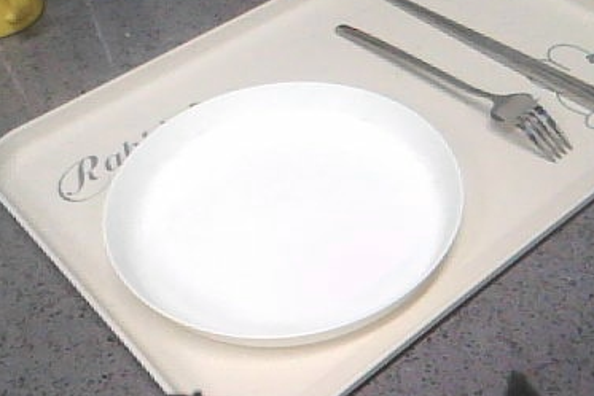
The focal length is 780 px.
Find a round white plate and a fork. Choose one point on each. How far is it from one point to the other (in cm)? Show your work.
Round white plate: pixel (287, 210), depth ≈ 41.4 cm
Fork: pixel (518, 108), depth ≈ 44.6 cm
Offset in the image plane ≈ 14.2 cm
Depth offset = 44.6 − 41.4 = 3.2 cm
Distance = √(offset in the image plane² + depth offset²) = √(14.2² + 3.2²) = 14.6 cm
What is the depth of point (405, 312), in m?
0.369
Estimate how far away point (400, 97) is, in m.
0.476
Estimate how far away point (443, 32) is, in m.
0.517
